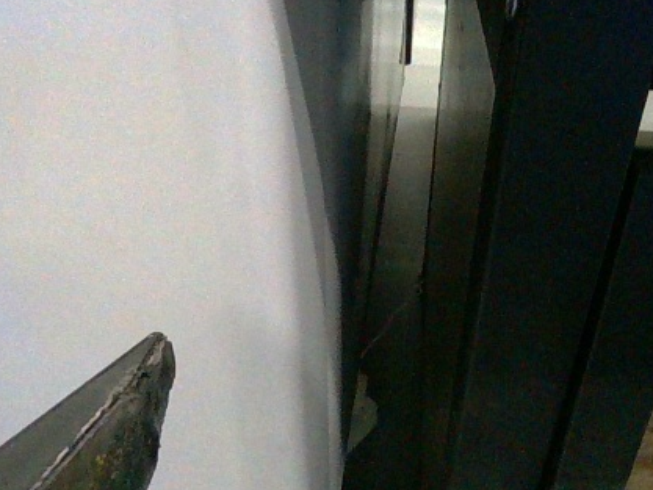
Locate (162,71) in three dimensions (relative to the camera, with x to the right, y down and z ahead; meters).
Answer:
(-0.042, -0.045, 0.163)

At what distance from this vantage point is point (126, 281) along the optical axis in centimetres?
18.6

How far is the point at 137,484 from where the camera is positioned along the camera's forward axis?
9.1cm

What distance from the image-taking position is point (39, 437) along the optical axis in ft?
0.250

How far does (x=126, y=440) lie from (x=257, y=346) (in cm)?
12.9

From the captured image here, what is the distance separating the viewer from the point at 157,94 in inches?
6.50

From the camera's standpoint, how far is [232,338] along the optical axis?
8.19 inches

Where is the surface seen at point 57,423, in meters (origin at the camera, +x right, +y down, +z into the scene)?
(-0.033, 0.022, 0.078)

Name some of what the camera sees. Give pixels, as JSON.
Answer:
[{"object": "smooth white panel", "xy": [54, 126]}]

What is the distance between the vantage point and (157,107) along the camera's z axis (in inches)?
6.55

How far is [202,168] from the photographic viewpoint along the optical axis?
180 millimetres

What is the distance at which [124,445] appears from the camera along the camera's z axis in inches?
3.37
